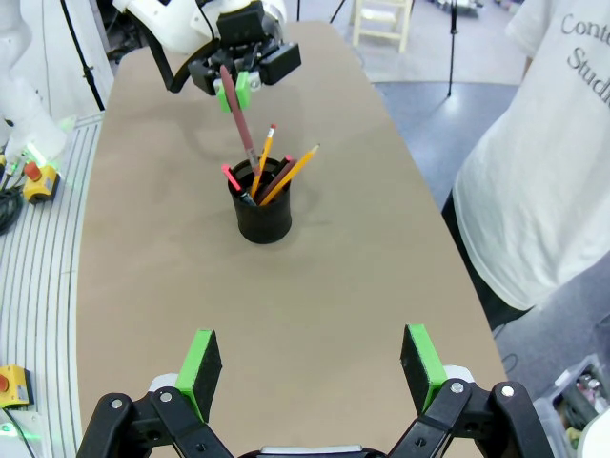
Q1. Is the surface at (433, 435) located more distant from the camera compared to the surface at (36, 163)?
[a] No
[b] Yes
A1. [a]

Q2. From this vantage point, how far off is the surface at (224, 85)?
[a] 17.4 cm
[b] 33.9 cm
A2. [b]

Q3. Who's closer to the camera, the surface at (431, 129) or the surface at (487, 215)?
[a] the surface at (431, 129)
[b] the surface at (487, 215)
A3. [b]

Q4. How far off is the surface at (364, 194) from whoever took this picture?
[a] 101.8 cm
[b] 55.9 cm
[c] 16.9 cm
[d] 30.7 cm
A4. [b]

